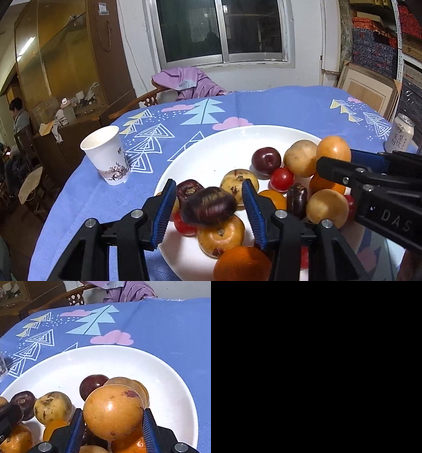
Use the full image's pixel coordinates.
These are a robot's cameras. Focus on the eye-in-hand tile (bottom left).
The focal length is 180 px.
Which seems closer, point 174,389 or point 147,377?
point 174,389

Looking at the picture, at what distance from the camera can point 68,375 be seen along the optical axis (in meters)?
0.272

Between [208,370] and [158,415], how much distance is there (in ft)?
0.377

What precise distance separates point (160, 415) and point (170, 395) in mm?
25

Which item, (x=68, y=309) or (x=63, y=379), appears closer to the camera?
(x=63, y=379)

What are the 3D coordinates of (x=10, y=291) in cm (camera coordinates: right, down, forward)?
(-82.8, -64.7, 130.1)

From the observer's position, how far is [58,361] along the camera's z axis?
27.7cm

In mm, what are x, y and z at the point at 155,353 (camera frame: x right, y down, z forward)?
(83, -23, 290)

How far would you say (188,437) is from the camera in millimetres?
140

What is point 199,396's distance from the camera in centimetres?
20.8

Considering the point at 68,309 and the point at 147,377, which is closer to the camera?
the point at 147,377

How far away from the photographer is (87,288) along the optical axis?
1.042m

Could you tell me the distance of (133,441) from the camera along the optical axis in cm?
13.1

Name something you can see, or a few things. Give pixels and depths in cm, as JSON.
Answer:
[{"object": "plate", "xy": [171, 385], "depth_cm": 19.3}, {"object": "yellow-orange fruit", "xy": [113, 416], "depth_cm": 10.3}]

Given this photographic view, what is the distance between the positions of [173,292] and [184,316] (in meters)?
0.893

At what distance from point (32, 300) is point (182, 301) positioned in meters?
0.940

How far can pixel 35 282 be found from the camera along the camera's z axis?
1.044 metres

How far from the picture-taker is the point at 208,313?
35.8cm
